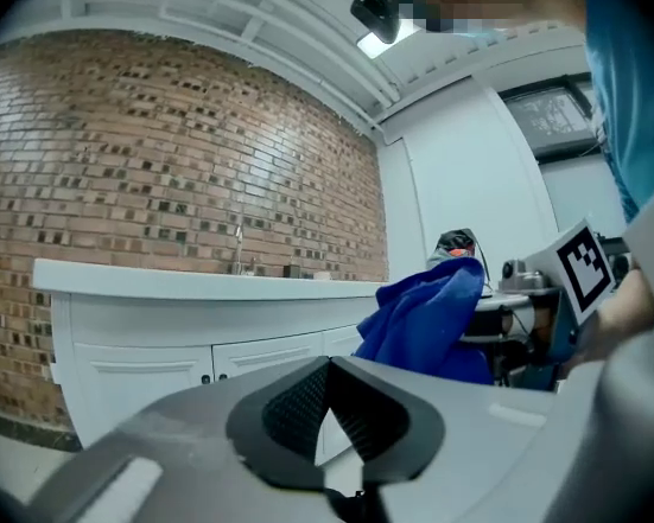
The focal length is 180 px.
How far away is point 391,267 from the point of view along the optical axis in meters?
1.732

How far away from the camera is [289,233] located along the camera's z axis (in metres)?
1.021

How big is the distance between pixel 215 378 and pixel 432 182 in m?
1.970

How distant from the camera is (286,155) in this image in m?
1.074

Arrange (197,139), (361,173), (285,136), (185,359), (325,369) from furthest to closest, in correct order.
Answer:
(361,173) > (285,136) > (197,139) > (185,359) > (325,369)

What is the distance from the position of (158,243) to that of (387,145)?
230.6 cm

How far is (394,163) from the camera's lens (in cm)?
178.8

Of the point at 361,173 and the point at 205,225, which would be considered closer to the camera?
the point at 205,225

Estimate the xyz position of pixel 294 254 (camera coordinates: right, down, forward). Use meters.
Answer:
(-0.185, -0.041, 1.030)

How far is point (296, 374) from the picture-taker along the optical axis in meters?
0.080

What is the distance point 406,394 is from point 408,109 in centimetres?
262.0

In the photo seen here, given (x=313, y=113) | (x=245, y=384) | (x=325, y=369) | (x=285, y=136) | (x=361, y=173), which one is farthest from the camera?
(x=361, y=173)

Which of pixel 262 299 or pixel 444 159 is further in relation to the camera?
pixel 444 159

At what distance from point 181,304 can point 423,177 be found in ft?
6.475

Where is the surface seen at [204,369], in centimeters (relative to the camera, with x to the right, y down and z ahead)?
(-24.7, 21.8, 28.7)

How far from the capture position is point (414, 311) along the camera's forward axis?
0.124 m

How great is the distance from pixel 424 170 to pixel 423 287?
1897mm

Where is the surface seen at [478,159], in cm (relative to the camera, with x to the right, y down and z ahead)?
(132.3, -89.7, 117.5)

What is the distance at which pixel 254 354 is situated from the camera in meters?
0.360

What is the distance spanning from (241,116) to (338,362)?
134.6cm

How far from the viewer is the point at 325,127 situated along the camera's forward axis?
140.0 centimetres

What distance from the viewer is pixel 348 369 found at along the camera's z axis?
0.086 m

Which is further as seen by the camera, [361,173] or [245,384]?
[361,173]
